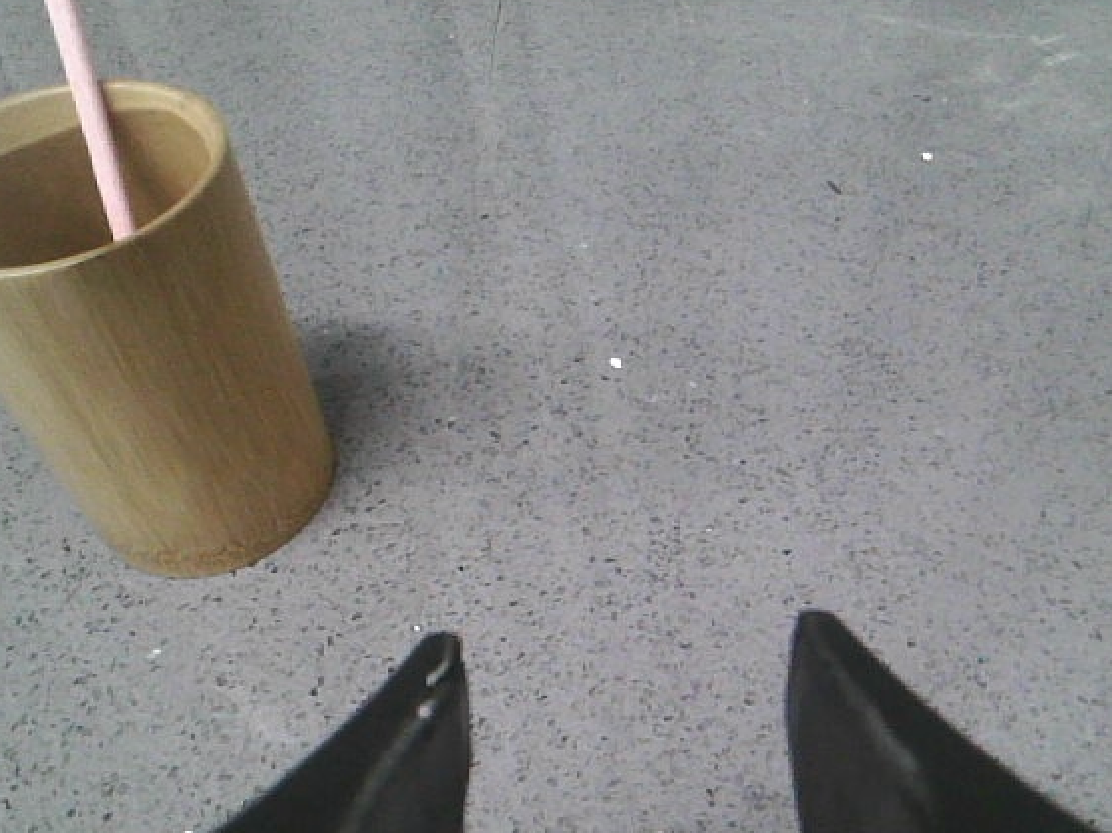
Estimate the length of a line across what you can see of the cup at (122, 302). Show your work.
Physical span ≈ 14.6 cm
Endpoints: (51, 90), (214, 572)
Apparent span = √((214 − 51)² + (572 − 90)²) = 509 px
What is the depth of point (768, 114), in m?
0.499
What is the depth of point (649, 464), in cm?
35.0
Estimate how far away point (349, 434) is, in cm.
35.6
